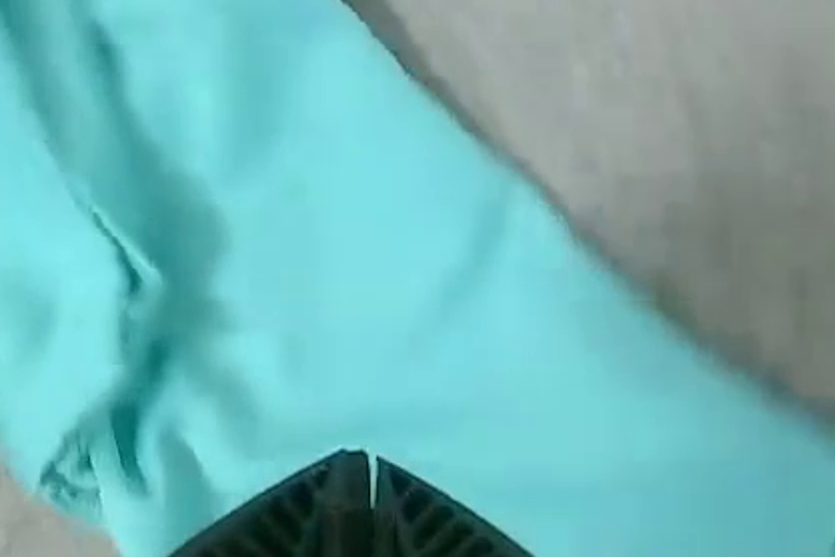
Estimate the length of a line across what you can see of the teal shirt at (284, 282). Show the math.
Real size: about 13.6 cm
Opposite edges: (78, 514), (441, 108)
Size in the image = sqrt((441 - 78)^2 + (514 - 108)^2) = 545 px
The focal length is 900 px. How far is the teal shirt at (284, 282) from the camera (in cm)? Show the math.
Depth = focal length * real size / size in the image = 900 * 13.6 / 545 = 22.5 cm
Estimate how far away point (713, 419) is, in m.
0.233
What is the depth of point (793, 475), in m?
0.235
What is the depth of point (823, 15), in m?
0.217
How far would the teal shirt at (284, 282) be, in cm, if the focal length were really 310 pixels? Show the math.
Depth = focal length * real size / size in the image = 310 * 13.6 / 545 = 7.7 cm
